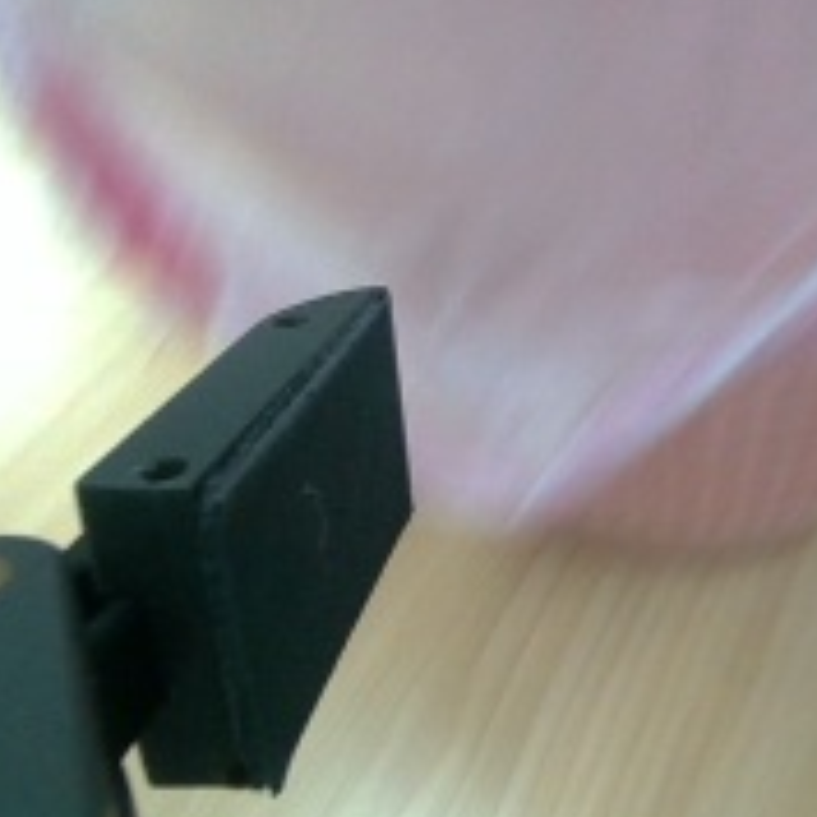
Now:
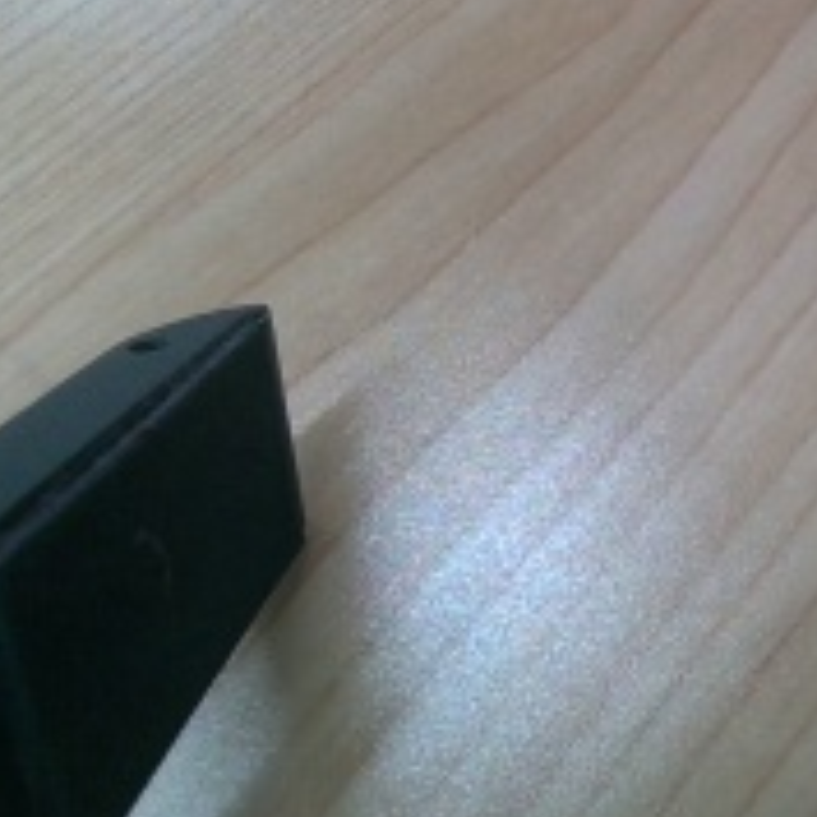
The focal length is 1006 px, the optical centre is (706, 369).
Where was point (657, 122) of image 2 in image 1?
[501, 759]
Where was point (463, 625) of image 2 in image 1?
out of view
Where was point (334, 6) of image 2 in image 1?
[341, 733]
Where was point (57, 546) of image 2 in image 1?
on the gripper
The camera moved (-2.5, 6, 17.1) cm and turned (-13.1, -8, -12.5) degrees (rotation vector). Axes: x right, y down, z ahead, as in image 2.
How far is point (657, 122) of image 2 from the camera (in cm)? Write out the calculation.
Match in image 1: (501, 759)
Lens distortion: small
Corrected for the turn = (501, 759) rotated by (13.1, 8, 12.5) degrees = (601, 474)
Disparity in y = 474 - 122 = 352 px
Pixels from centre = 474 - 369 = 105 px
Depth = (focal length * move down - pixels from centre * move ahead) / disparity = (1006 * 6 - 105 * 17.1) / 352 = (6036 - 1795.5) / 352 = 4240.5 / 352 = 12.0 cm
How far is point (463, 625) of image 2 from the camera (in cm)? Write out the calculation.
Match in image 1: out of view, so can't triangulate
Depth ≈ 9.8 cm
